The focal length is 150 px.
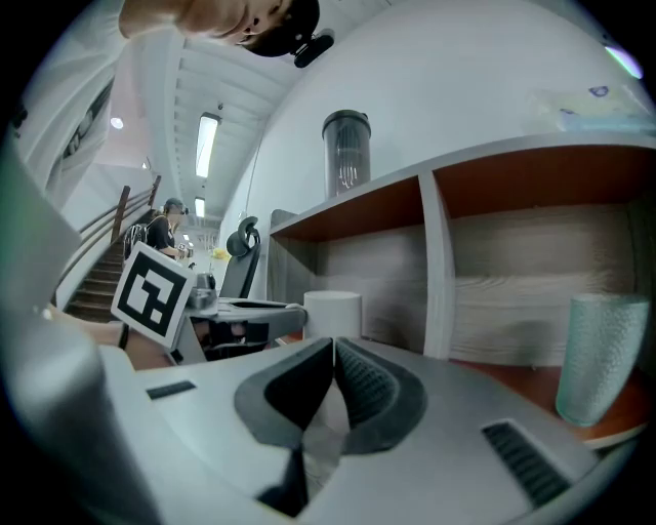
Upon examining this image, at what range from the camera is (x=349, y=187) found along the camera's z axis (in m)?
0.204

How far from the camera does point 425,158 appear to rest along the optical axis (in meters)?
0.210

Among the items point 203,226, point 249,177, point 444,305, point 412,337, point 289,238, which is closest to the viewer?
point 444,305

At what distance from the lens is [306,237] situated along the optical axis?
341 millimetres

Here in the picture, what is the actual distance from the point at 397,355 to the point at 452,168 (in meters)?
0.135

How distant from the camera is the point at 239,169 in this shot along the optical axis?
2112 mm

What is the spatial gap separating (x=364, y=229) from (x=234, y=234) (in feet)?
2.544

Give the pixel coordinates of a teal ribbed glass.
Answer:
(600, 353)

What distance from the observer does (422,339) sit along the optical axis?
0.668ft

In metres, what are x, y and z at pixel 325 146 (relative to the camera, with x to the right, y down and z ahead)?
(-0.010, -0.202, 0.234)

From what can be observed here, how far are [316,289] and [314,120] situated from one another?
0.666m

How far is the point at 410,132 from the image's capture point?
0.750ft

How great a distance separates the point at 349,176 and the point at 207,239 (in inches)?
199.99

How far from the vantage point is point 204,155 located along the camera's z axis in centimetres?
129.5

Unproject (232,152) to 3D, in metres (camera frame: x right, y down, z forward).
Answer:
(-1.420, -1.570, 1.726)

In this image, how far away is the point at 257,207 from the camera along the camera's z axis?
2.938 ft

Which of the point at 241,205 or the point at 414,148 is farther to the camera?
the point at 241,205

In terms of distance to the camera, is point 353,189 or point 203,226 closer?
point 353,189
